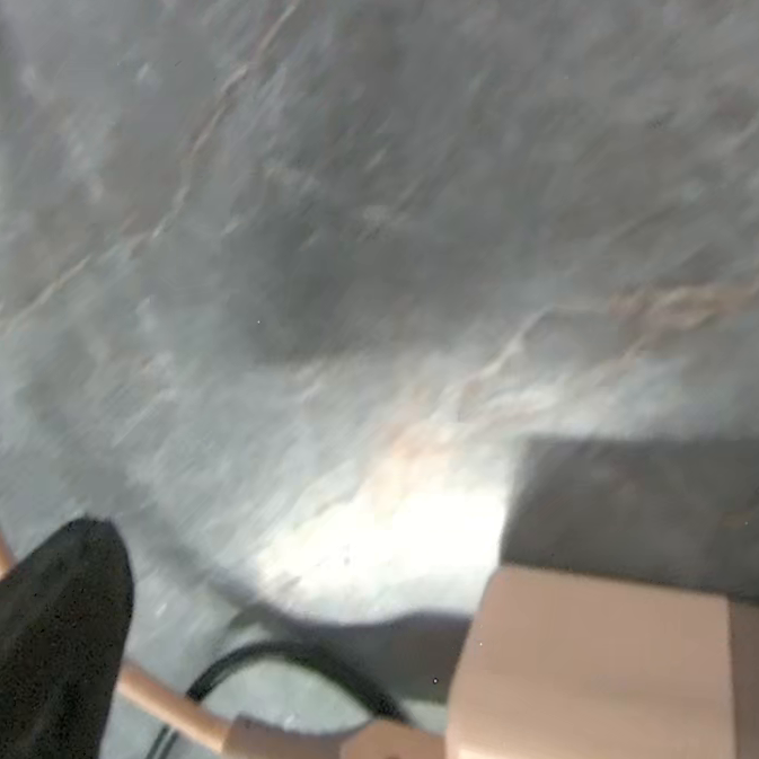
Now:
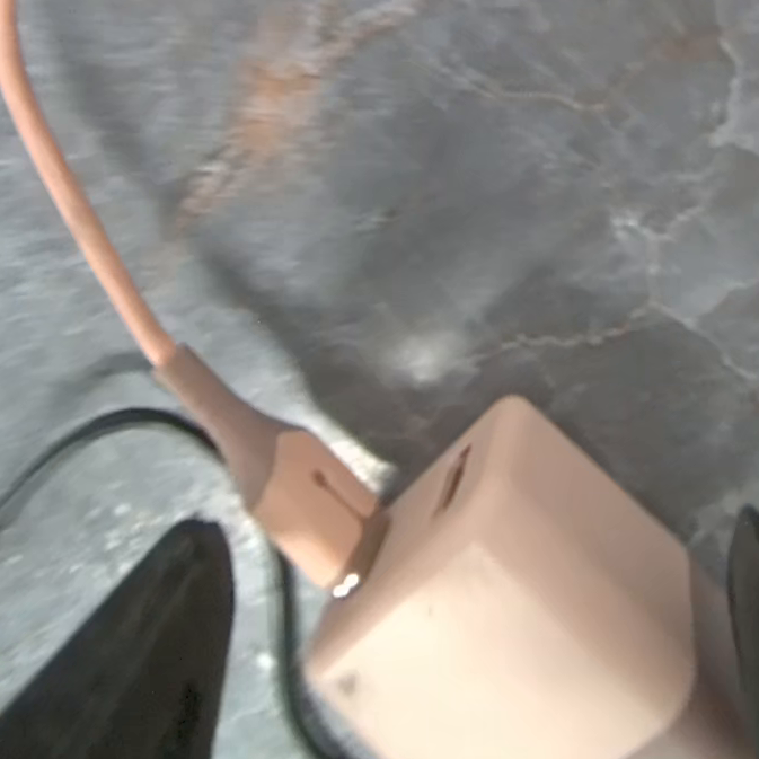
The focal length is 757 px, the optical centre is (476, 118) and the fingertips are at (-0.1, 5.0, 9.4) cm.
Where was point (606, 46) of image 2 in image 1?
[748, 468]
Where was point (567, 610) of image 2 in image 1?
out of view
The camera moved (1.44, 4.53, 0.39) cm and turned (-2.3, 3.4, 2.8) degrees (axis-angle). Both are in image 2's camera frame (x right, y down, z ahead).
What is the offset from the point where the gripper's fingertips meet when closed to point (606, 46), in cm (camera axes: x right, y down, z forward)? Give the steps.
Match in image 1: (748, 468)
Lens distortion: small
With the camera's turn undone = (748, 468) rotated by (2.3, -3.4, -2.8) degrees = (709, 413)
Parallax in y = 413 - 46 = 367 px
Pixels from centre = 413 - 118 = 295 px
Depth = (focal length * move down - pixels from centre * move ahead) / parallax = (757 * 4.53 - 295 * 0.39) / 367 = (3429.21 - 115.05) / 367 = 3314.16 / 367 = 9.0 cm
Right of the camera = (x - centre x) * depth / focal length = (606 - 476) * 9.0 / 757 = 1.5 cm
Down from the camera = (y - centre y) * depth / focal length = (46 - 118) * 9.0 / 757 = -0.9 cm
Offset = (right, down, depth) - fingertips = (1.5, -0.9, 9.0) - (-0.1, 5.0, 9.4) = (1.6, -5.9, -0.4) cm
Would closing now pinch that exact spot? no
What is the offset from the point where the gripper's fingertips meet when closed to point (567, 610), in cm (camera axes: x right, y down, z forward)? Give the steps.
Match in image 1: out of view, so can't triangulate
Depth: about 8.7 cm
Right of the camera: about 1.1 cm
Down from the camera: about 5.3 cm
Offset = (right, down, depth) - fingertips = (1.1, 5.3, 8.7) - (-0.1, 5.0, 9.4) = (1.2, 0.3, -0.7) cm
Would closing now pinch that exact spot? yes
